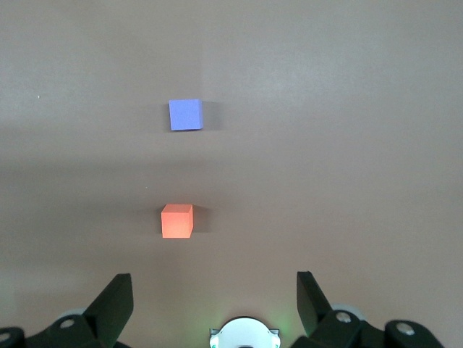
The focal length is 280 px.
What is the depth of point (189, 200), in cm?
66.7
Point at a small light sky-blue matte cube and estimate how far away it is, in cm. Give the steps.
Location: (185, 112)
Edge pixels: (170, 115), (202, 114)
Apparent span = sqrt((202 - 170)^2 + (115 - 114)^2) = 32 px
Real span: about 6.6 cm
Depth = focal length * real span / apparent span = 280 * 6.6 / 32 = 57.8 cm
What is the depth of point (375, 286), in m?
0.710
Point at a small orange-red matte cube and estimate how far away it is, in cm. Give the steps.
Location: (176, 215)
Edge pixels: (177, 204), (177, 237)
Apparent span = 237 - 204 = 33 px
Real span: about 7.5 cm
Depth = focal length * real span / apparent span = 280 * 7.5 / 33 = 63.6 cm
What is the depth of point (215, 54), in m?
0.594
